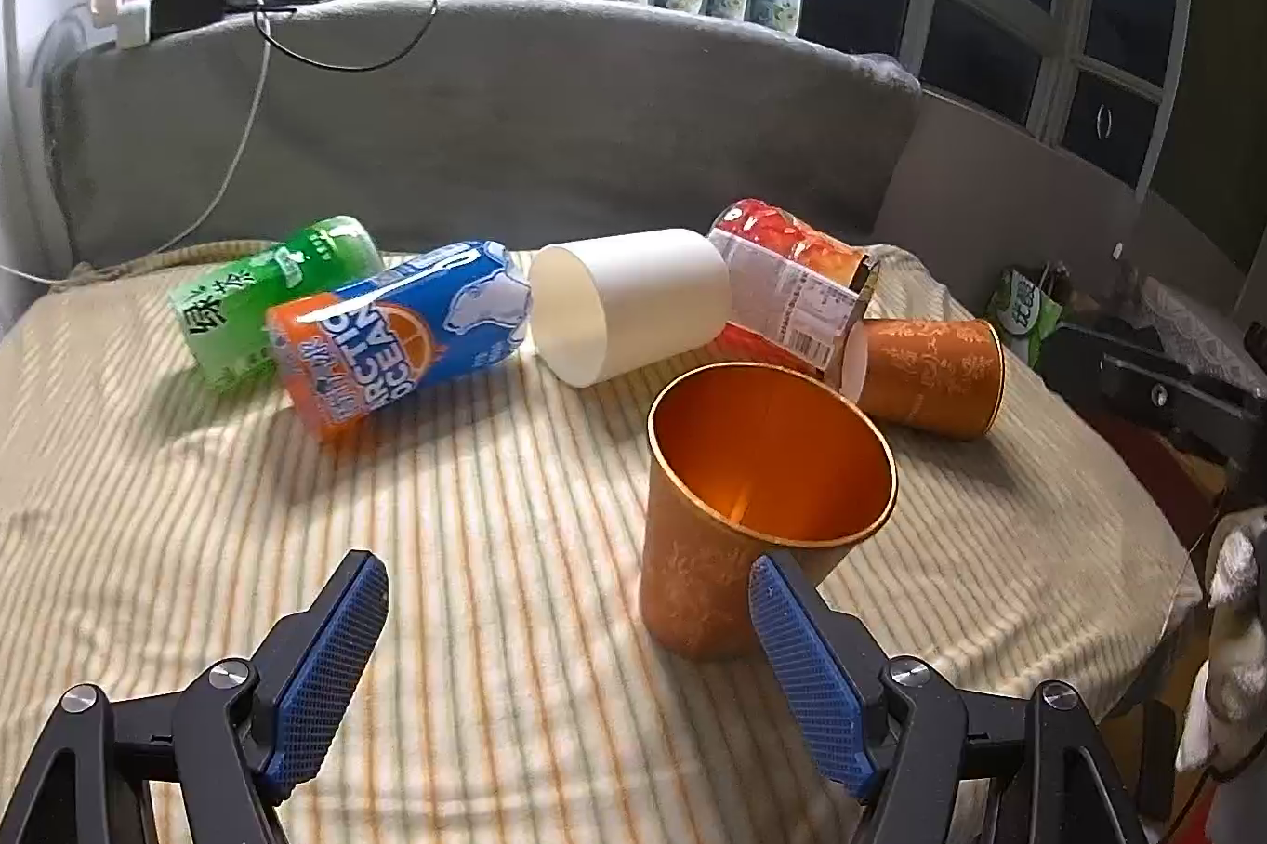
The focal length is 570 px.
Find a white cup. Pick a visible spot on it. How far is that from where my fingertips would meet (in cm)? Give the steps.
Where the fingertips would meet: at (568, 554), depth ≈ 13.1 cm
White cup: at (618, 305), depth ≈ 25.9 cm
Forward = object depth − fingertip depth = 25.9 − 13.1 = 12.8 cm
Right of the fingertips ≈ 2.3 cm
Down from the fingertips ≈ -8.1 cm
Total distance = √(forward² + right² + down²) = √(12.8² + 2.3² + (-8.1)²) = 15.3 cm
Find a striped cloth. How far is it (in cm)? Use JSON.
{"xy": [112, 523], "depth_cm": 19.3}
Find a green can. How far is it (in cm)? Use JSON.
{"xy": [220, 309], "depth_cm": 24.5}
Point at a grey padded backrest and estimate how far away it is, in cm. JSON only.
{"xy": [535, 120], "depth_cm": 42.0}
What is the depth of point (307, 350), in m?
0.215
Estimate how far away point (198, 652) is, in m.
0.160
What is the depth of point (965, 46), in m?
1.075
